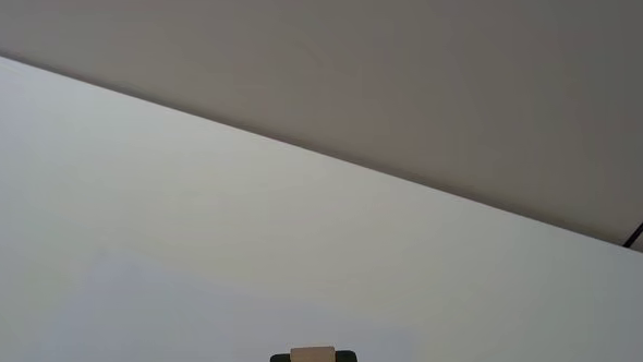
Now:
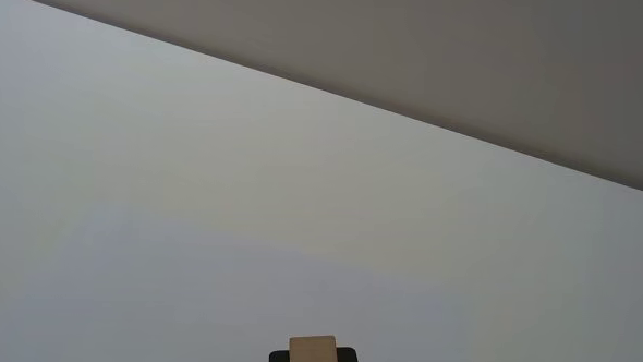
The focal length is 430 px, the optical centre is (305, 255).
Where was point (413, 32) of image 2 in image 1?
[366, 126]
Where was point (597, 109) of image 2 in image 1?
[515, 188]
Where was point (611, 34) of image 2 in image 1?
[517, 134]
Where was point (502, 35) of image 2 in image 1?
[436, 131]
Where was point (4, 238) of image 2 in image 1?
[29, 303]
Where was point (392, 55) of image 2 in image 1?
[351, 142]
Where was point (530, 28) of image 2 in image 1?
[456, 127]
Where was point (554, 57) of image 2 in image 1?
[477, 148]
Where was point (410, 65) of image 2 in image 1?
[365, 151]
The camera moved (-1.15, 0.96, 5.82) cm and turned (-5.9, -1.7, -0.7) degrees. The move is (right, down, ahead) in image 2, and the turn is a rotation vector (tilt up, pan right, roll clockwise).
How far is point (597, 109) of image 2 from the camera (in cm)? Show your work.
In image 1: (515, 188)
Lens distortion: small
Without the rotation = (515, 188) rotated by (5.9, 1.7, 0.7) degrees = (537, 143)
Disparity in x = 537 - 597 = -60 px
Pixels from centre = 537 - 305 = 232 px
Depth = (focal length * move right - pixels from centre * move ahead) / disparity = (430 * (-1.15) - 232 * 5.82) / (-60) = (-494.5 - 1350.24) / (-60) = -1844.74 / (-60) = 30.7 cm
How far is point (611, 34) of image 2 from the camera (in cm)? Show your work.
In image 1: (517, 134)
Lens distortion: small
Without the rotation = (517, 134) rotated by (5.9, 1.7, 0.7) degrees = (543, 85)
Disparity in x = 543 - 611 = -68 px
Pixels from centre = 543 - 305 = 238 px
Depth = (focal length * move right - pixels from centre * move ahead) / disparity = (430 * (-1.15) - 238 * 5.82) / (-68) = (-494.5 - 1385.16) / (-68) = -1879.66 / (-68) = 27.6 cm
